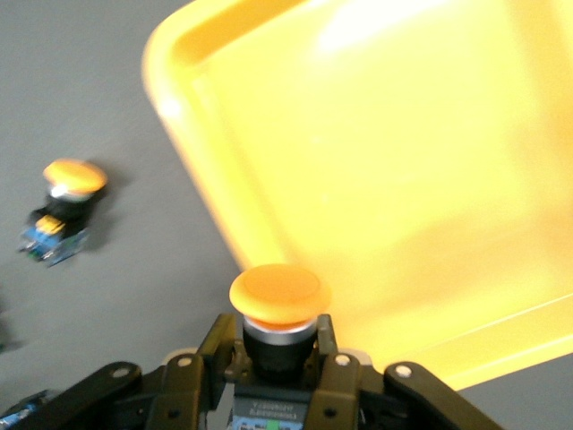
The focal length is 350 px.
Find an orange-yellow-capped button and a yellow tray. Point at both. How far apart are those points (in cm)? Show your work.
Orange-yellow-capped button: pixel (277, 295), depth ≈ 12.8 cm
Yellow tray: pixel (377, 143), depth ≈ 25.9 cm
Offset across the image ≈ 10.9 cm
Depth offset = 25.9 − 12.8 = 13.1 cm
Distance = √(offset across the image² + depth offset²) = √(10.9² + 13.1²) = 17.0 cm
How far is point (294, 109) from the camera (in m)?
0.26
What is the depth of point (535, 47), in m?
0.23
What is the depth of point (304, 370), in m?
0.14
